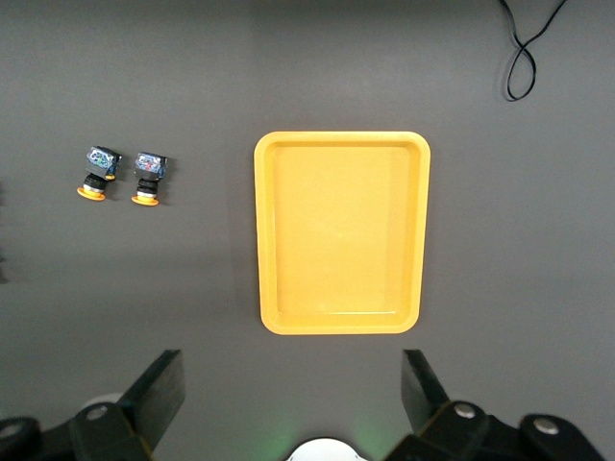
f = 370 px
### What's the depth of point 540,317 in this frame (m)? Tell me briefly.
It's roughly 0.658 meters from the lens.

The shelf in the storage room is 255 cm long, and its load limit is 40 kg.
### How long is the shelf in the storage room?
The shelf is 255 cm long.

### Compare the depth of point 296,361 and point 142,164; which is closer to the camera? Tell me briefly.
Looks like point 142,164.

### which is nearer, the tray at 341,231 or point 62,436
Tell me briefly.
Pretty sure it's point 62,436.

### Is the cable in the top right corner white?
No, it's black.

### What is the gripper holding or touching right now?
Nothing.

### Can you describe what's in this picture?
A yellow tray lies on a grey surface with two small dark objects with yellow-orange ends to its left, a black cable at the top right, and black gripper parts along the bottom edge.

